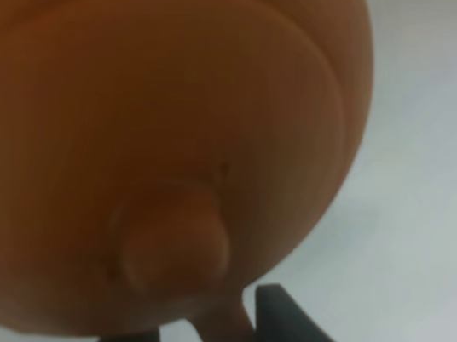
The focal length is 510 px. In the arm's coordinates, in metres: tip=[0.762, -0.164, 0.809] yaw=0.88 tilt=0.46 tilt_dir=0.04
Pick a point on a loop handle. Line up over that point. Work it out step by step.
Loop handle: at (222, 341)
Spot straight below the gripper: (202, 314)
Error right in the image ≈ 0.000 m
Error up in the image ≈ 0.008 m, after correcting for the viewing angle (in raw pixels, the point is below the landing spot)
Image right, in the arm's axes = (cos(yaw), sin(yaw)) = (cos(0.88), sin(0.88)) = (0.637, 0.771)
Image up, in the arm's axes = (-sin(yaw), cos(yaw)) = (-0.771, 0.637)
Move = error right × image right + error up × image up = 0.000 × (0.637, 0.771) + 0.008 × (-0.771, 0.637) = (-0.006, 0.005) m
Goal = tip + move = (0.762, -0.164) + (-0.006, 0.005) = (0.756, -0.159) m
Distance to move = √((-0.006)² + 0.005²) = 0.008 m
Lined up before moving (within 0.02 m)? 0.008 < 0.02, so yes
